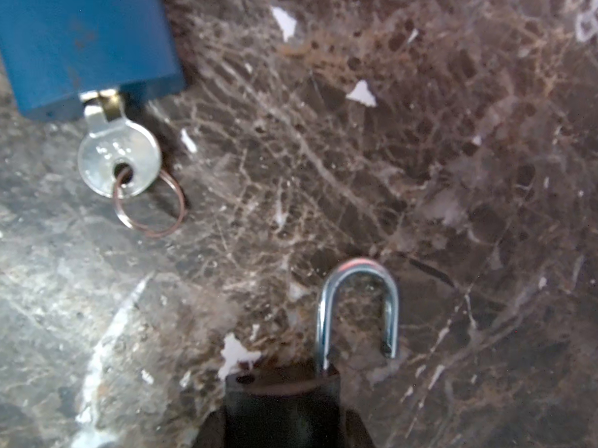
Depth of the brown marble tabletop at <526, 192> minus depth of the black padlock at <280, 437>? (in cm) Roughly is fine. Answer in a sentence.
Depth-wise, the brown marble tabletop at <526, 192> exceeds the black padlock at <280, 437> by 3 centimetres.
how far away is the small blue padlock at <76, 22> from the camera in this shot
(in cm) Roughly is fine. Answer in a sentence.
Along the camera's viewing axis, the small blue padlock at <76, 22> is 7 centimetres out.
Give the depth of the spot at <344, 377> relative to the camera. (in cm) Roughly is fine. Answer in a sentence.
The camera sees the spot at <344, 377> at a depth of 10 centimetres.
Determine the distance from the small blue padlock at <76, 22> to the brown marble tabletop at <526, 192>. (in cm) Roughly is fine. Answer in a sentence.
The brown marble tabletop at <526, 192> lies at a distance from the small blue padlock at <76, 22> of about 13 centimetres.
Checking: how far is the spot at <247, 91> from my camera right now? (in cm) Roughly is fine. Answer in a sentence.
The range from the camera to the spot at <247, 91> is 9 centimetres.
Is the spot at <438, 334> less than 20 centimetres out from the lens?
yes
